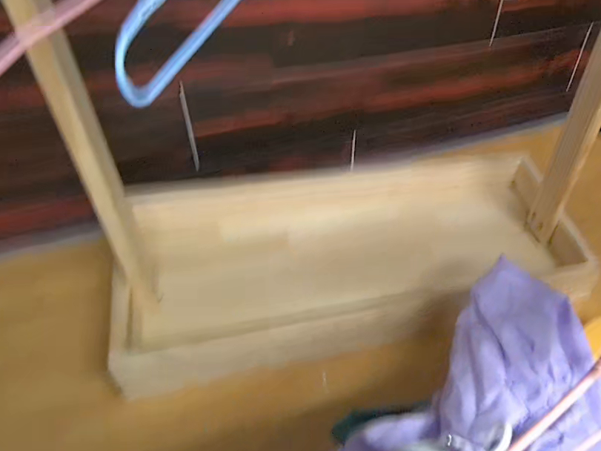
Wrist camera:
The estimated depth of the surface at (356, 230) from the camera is 26.6in.
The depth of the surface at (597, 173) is 30.0in.
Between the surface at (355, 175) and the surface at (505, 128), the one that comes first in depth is the surface at (355, 175).
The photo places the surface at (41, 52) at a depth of 16.6in.
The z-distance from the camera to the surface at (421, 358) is 21.6in.
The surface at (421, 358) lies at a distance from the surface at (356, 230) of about 7.7in.
